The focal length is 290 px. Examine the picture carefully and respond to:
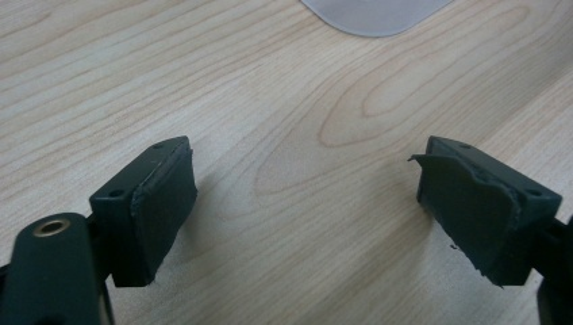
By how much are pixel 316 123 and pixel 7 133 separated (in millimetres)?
119

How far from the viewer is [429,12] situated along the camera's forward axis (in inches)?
5.50

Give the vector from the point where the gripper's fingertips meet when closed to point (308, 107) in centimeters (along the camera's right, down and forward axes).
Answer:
(-0.1, -2.4, 0.6)

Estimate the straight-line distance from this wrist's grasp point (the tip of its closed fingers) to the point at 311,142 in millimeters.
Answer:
10

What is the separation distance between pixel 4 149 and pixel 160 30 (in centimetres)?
7.7

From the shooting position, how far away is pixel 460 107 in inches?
4.71

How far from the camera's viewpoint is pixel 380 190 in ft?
0.344

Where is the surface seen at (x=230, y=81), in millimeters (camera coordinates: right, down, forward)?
(-24, -34, 123)

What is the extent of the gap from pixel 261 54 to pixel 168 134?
0.053 meters

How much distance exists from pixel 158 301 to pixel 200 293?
0.042ft

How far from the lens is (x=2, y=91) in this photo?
11.9 centimetres

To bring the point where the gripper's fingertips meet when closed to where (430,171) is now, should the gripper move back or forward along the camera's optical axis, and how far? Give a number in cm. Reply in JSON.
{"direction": "back", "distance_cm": 2.6}

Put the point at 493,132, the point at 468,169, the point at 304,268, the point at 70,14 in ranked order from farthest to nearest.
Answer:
the point at 70,14
the point at 493,132
the point at 304,268
the point at 468,169

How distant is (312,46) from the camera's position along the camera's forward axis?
0.131 meters

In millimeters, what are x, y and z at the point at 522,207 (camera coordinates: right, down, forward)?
(47, 9, 58)

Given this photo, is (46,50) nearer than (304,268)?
No

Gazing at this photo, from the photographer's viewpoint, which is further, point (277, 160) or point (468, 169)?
point (277, 160)

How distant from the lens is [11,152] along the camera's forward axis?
0.109 m

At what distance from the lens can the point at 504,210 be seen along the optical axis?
6.1 centimetres

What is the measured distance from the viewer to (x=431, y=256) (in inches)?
3.80

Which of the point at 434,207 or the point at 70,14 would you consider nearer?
the point at 434,207

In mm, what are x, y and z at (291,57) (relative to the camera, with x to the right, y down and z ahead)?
(2, -46, 128)

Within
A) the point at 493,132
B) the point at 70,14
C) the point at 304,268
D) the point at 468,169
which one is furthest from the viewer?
the point at 70,14

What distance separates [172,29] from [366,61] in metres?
0.089

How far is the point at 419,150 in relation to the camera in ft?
0.367

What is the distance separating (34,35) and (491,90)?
7.96 inches

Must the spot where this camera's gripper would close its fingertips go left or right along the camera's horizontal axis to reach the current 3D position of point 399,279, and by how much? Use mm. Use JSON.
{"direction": "right", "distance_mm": 26}
